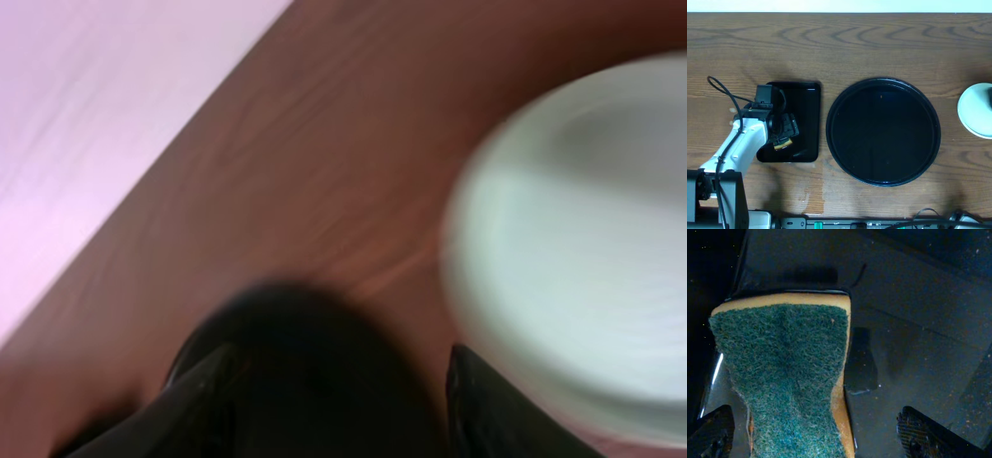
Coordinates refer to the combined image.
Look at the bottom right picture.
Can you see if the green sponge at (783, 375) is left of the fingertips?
yes
